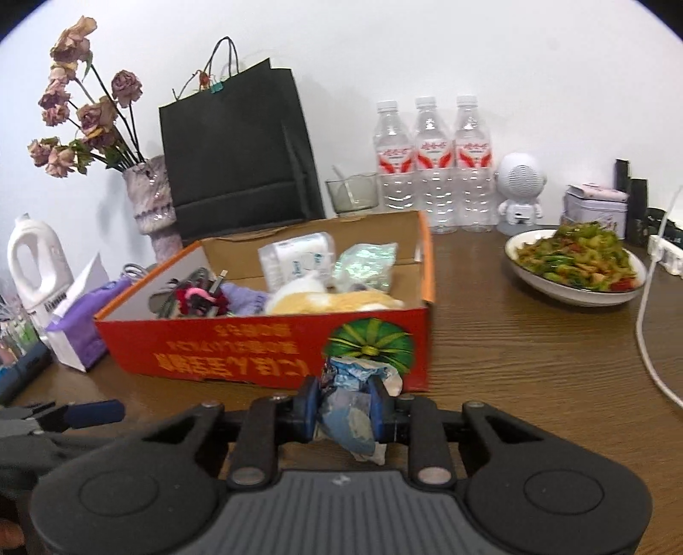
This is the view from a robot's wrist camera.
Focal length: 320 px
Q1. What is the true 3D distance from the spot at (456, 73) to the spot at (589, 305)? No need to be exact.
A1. 42 cm.

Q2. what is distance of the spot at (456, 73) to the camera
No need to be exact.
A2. 39 cm.

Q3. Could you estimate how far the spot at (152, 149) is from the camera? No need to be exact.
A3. 58 cm.

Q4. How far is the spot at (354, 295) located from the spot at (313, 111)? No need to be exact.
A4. 42 cm.

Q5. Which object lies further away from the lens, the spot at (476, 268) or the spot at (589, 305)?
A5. The spot at (476, 268).

